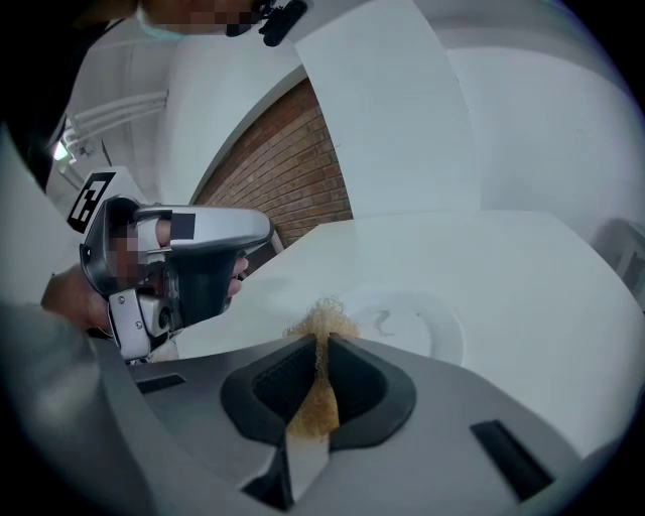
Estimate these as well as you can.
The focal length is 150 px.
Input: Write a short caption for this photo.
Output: A gripper holds a tan, fibrous item over a white table while a person holds another device nearby.
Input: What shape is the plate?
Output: Round
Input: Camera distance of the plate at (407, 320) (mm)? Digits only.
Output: 156
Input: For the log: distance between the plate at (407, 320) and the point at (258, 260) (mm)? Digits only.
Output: 1541
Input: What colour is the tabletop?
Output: White
